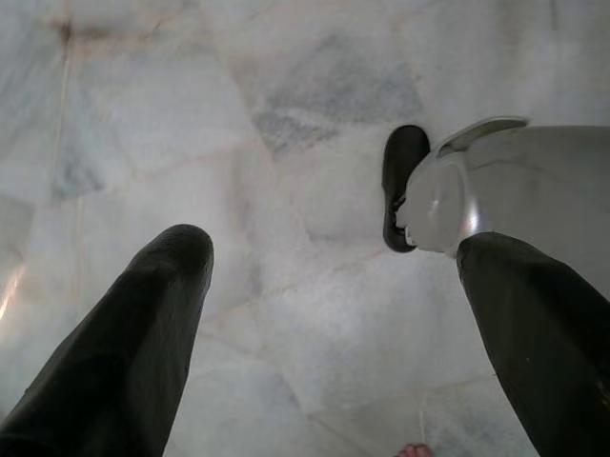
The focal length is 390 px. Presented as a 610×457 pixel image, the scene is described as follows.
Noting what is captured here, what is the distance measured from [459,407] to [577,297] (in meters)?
0.692

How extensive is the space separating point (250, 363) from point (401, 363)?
0.872 ft

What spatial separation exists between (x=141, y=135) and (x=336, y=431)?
2.031ft

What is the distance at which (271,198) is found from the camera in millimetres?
630

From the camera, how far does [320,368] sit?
679 mm

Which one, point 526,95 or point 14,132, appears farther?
point 14,132

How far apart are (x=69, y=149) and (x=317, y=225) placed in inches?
17.62

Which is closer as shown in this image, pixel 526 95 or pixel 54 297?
pixel 526 95

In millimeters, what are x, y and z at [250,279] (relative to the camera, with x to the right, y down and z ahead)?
(-105, 86, 662)

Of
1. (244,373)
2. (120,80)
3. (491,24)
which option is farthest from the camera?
(244,373)

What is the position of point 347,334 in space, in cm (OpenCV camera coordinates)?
(6.1, 17.9, 65.9)

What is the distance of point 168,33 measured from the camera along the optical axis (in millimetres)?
597

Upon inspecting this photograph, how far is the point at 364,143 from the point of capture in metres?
0.593

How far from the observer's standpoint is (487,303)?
3.44 inches

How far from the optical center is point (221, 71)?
598 mm

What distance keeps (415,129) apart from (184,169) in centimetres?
37.2

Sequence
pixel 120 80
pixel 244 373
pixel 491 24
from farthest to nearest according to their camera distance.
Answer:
1. pixel 244 373
2. pixel 120 80
3. pixel 491 24

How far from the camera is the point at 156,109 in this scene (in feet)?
2.049

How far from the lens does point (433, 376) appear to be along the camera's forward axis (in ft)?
2.143

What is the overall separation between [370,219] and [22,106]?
61.9 cm

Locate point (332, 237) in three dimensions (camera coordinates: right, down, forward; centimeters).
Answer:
(3.3, 1.3, 62.9)

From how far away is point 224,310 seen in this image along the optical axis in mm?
681

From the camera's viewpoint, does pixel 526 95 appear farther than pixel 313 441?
No
